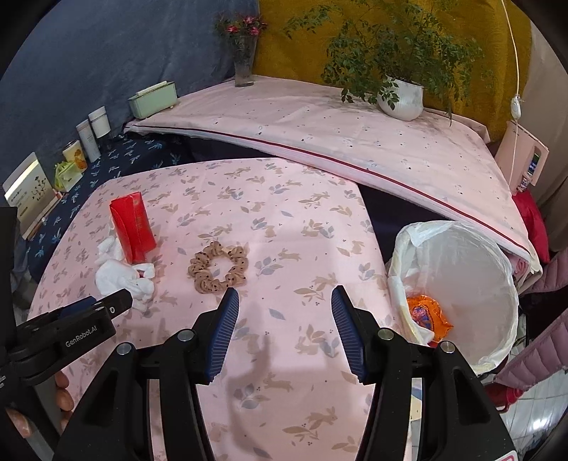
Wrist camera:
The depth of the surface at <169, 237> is 31 cm.
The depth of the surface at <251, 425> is 15 cm.
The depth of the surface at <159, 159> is 64 cm.
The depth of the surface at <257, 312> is 23 cm.
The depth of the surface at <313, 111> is 56 cm.
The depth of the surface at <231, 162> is 43 cm.
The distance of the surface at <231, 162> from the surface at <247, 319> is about 33 cm.
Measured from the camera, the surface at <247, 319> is 23 cm away.
